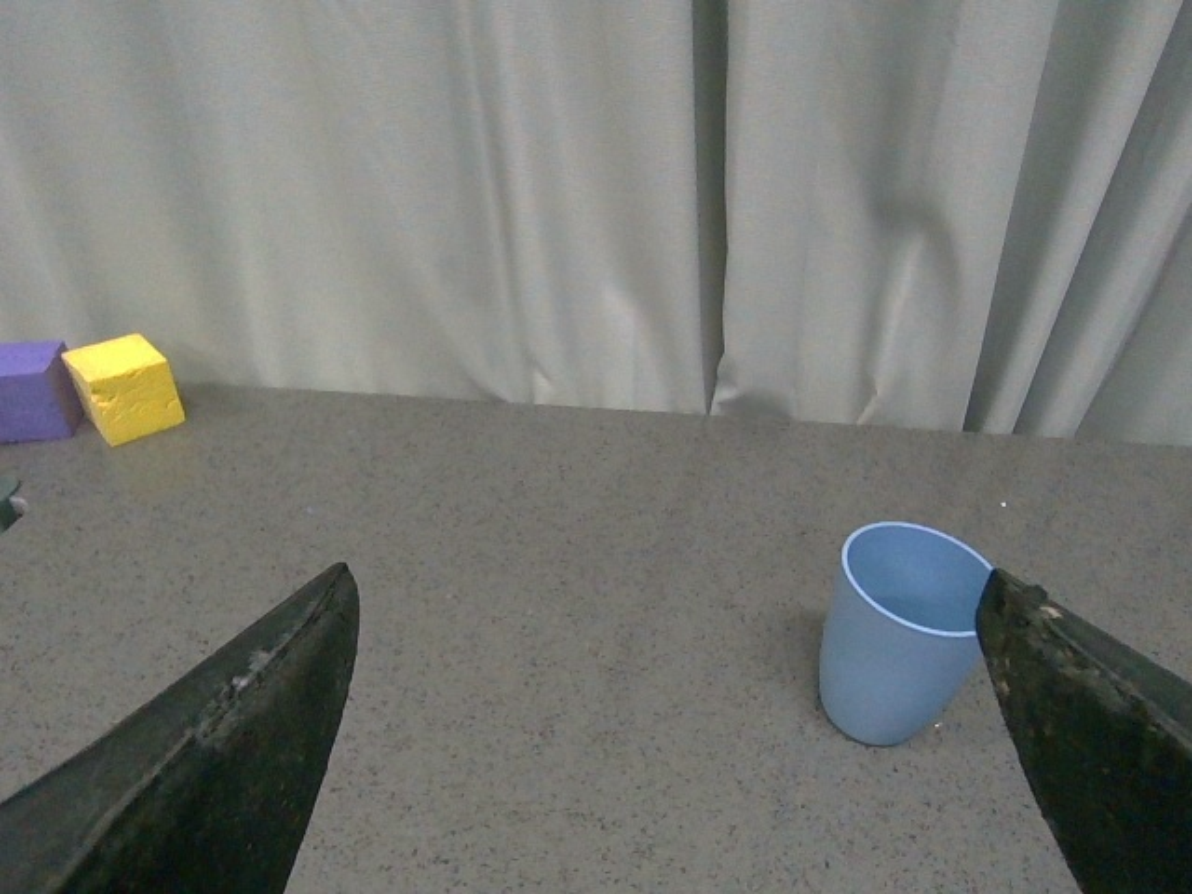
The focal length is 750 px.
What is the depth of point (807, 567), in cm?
51.8
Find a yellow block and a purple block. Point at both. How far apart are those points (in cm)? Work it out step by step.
Yellow block: pixel (125, 388), depth ≈ 58.7 cm
Purple block: pixel (34, 388), depth ≈ 57.5 cm
Offset across the image ≈ 6.4 cm
Depth offset = 58.7 - 57.5 = 1.2 cm
Distance = sqrt(offset across the image^2 + depth offset^2) = sqrt(6.4^2 + 1.2^2) = 6.5 cm
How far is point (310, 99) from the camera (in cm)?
54.9
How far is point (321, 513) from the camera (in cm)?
54.4
